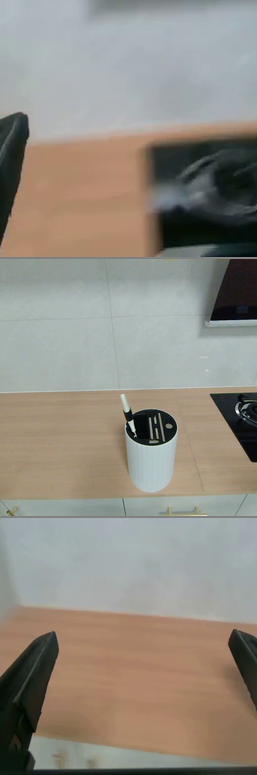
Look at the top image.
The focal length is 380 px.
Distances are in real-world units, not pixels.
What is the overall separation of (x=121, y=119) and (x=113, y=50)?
0.176 meters

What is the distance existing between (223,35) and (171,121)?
24.3 cm

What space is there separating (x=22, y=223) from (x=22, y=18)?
1.364 ft

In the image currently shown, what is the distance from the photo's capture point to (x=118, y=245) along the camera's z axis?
64.1 centimetres

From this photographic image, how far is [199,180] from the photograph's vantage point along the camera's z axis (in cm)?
76.4

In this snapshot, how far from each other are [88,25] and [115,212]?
39.6 centimetres

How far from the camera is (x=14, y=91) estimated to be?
874 mm

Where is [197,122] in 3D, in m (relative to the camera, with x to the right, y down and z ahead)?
(0.176, -0.013, 0.949)

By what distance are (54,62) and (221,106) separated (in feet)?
1.362

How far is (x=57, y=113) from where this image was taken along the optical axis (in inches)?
35.75

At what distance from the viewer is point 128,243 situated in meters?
0.643

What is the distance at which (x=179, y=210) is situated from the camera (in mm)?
699

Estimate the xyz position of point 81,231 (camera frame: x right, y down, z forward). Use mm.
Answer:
(-85, 187, 684)

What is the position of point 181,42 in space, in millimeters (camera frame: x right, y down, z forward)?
(119, -192, 841)

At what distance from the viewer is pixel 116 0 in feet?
2.579

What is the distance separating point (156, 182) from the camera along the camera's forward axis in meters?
0.779

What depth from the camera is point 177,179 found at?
2.572ft

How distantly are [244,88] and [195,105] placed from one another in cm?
12.7
